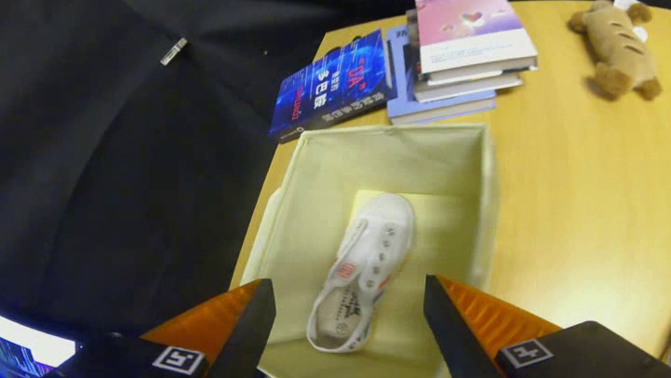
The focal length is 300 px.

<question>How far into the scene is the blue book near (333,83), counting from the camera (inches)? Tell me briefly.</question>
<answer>Around 19.6 inches.</answer>
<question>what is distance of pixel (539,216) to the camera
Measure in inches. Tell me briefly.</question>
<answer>About 12.2 inches from the camera.</answer>
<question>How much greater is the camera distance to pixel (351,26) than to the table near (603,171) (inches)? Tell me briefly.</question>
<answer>My estimate is 16.0 inches.</answer>
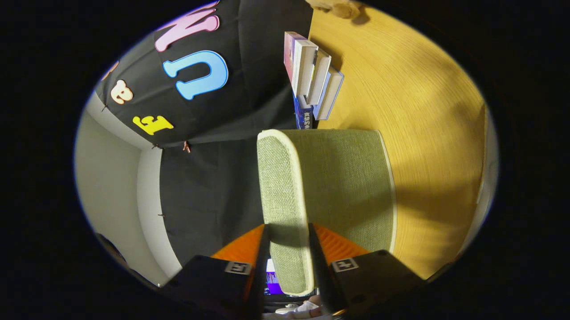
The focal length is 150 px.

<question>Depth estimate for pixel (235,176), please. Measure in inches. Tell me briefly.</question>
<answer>Its depth is about 36.8 inches.</answer>
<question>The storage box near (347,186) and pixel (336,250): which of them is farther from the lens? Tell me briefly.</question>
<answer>I'd go with the storage box near (347,186).</answer>
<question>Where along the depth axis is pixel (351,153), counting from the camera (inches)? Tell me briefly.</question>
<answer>7.0 inches or so.</answer>
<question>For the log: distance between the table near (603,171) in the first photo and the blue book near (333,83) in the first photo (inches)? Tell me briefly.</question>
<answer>roughly 17.7 inches</answer>
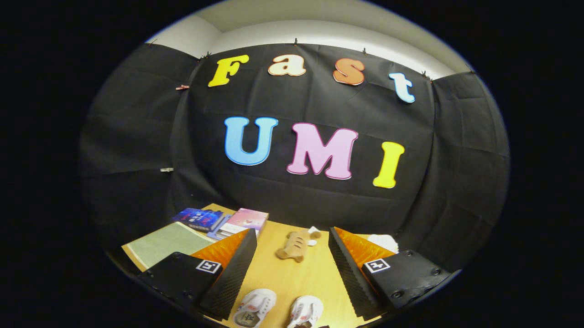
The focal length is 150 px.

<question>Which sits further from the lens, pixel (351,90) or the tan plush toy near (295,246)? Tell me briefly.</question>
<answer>The more distant is pixel (351,90).</answer>
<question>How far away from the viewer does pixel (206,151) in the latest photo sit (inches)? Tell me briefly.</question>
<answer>Depth: 34.2 inches.</answer>
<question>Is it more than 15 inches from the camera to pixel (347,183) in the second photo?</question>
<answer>nope</answer>
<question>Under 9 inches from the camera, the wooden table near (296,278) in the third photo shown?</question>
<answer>nope</answer>
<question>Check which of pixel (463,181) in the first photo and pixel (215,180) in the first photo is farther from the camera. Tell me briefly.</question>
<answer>The more distant is pixel (215,180) in the first photo.</answer>
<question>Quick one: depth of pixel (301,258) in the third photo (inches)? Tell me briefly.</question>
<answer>About 18.8 inches.</answer>
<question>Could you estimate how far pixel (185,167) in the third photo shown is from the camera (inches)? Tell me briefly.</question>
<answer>34.2 inches or so.</answer>
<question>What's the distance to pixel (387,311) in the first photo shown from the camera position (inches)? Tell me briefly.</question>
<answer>Roughly 14.2 inches from the viewpoint.</answer>
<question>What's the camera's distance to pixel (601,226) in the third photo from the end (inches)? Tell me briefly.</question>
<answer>Close to 10.0 inches.</answer>
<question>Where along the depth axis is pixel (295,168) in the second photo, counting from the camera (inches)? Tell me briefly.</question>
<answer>4.9 inches or so.</answer>
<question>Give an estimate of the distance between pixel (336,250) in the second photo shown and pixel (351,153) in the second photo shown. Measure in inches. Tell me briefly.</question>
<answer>About 5.4 inches apart.</answer>
